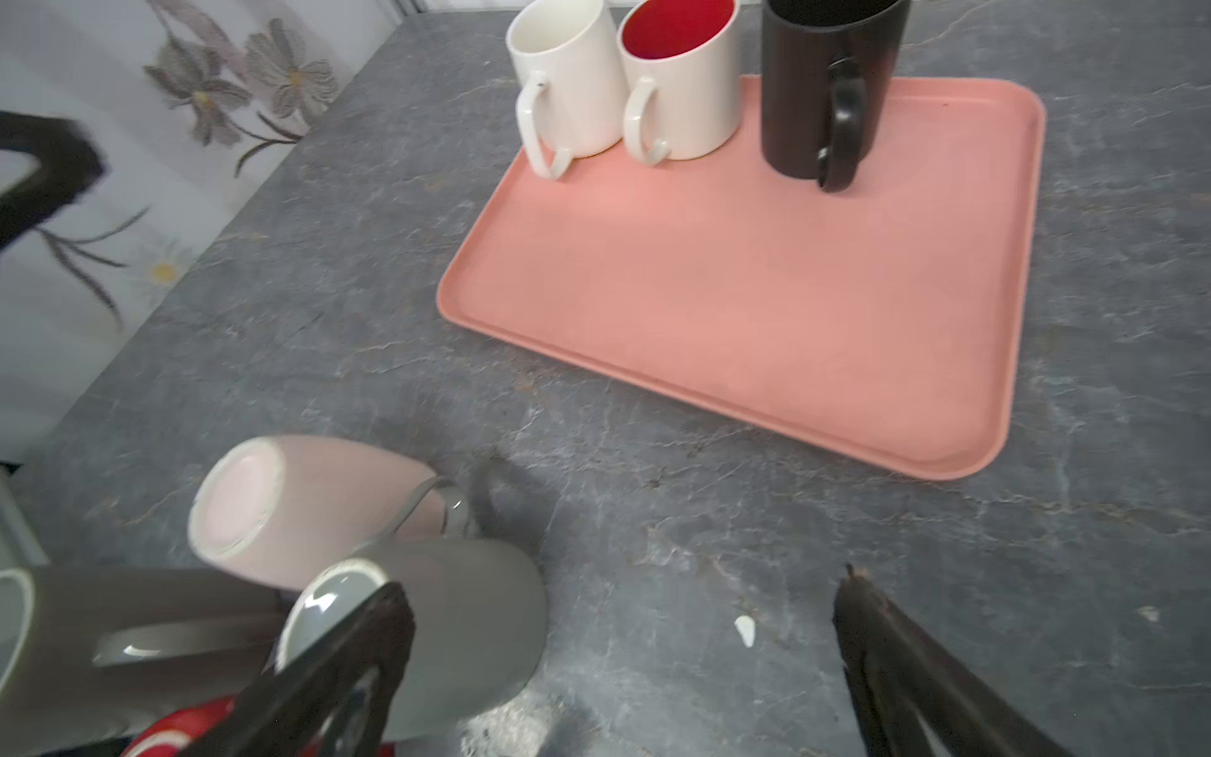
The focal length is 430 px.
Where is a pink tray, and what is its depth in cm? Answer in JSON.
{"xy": [826, 316], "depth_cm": 26.3}
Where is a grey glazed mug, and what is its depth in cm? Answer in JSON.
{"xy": [123, 645], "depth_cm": 20.5}
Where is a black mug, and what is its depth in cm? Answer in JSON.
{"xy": [830, 43], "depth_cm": 23.1}
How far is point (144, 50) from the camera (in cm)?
45.9
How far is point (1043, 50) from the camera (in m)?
0.305
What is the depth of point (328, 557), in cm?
21.3
